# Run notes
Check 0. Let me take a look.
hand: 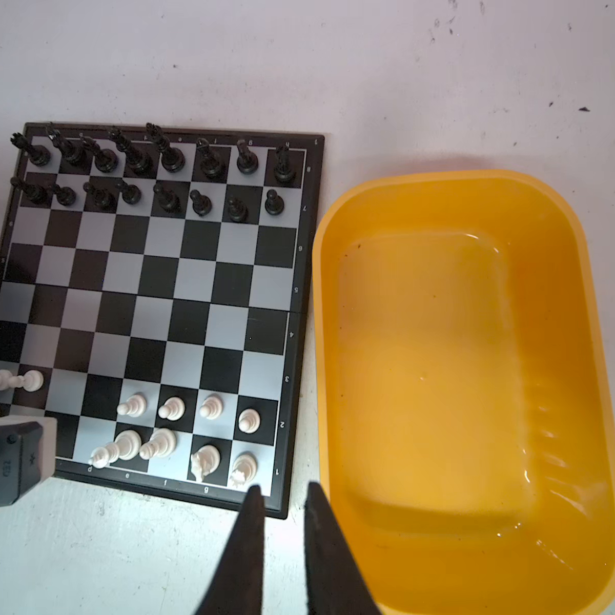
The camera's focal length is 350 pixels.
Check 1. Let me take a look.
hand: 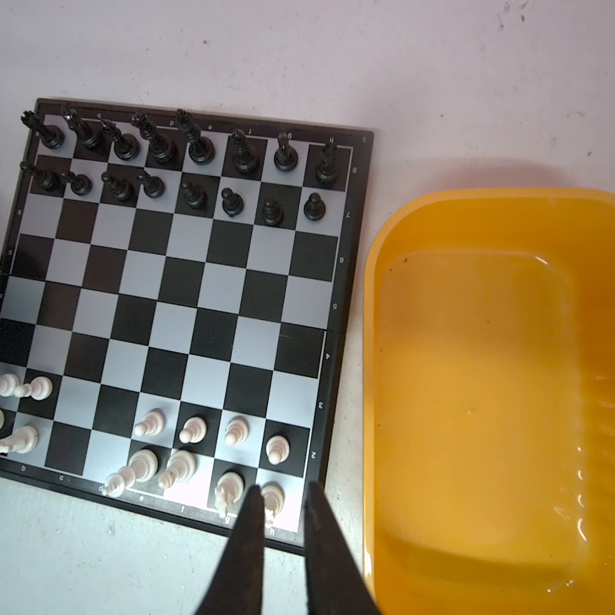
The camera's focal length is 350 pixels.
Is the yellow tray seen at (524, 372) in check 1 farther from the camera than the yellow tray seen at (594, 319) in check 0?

Yes

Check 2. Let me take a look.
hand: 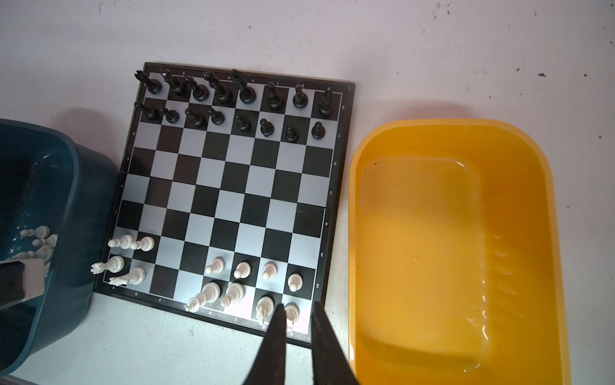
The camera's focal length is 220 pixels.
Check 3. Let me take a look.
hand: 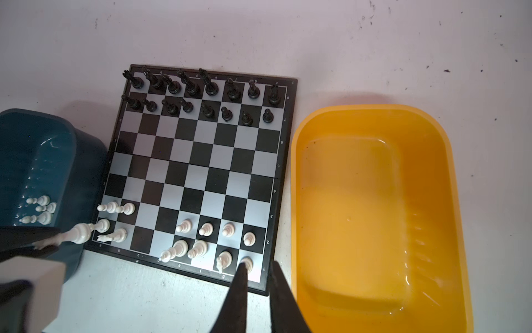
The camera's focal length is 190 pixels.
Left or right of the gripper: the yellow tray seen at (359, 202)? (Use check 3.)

Right

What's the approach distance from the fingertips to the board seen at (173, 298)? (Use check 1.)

17.3 cm

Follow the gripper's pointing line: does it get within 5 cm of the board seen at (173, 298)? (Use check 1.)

No

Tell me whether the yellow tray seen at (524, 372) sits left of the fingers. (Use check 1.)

No

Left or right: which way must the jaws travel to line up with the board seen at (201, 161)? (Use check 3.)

Left

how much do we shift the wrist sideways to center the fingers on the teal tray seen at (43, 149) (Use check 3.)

36.9 cm left

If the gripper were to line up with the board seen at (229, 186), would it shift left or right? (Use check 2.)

Left

